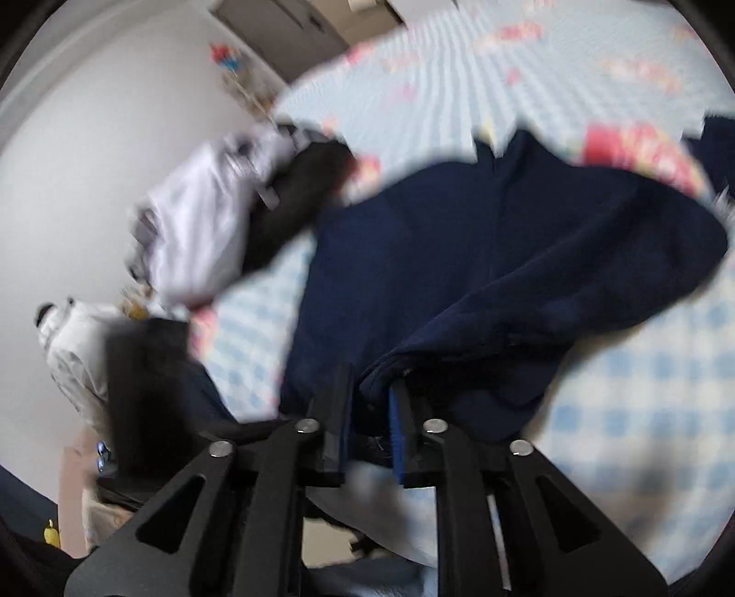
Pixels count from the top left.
The spot at (473, 373): more than 20 cm from the lens or not? (yes/no)
=> no
distance the spot at (385, 277) and the spot at (232, 275)
=> About 24.1 cm apart.
Is it the spot at (132, 381) or the spot at (385, 277) that's closer to the camera?
=> It looks like the spot at (132, 381) is nearer.
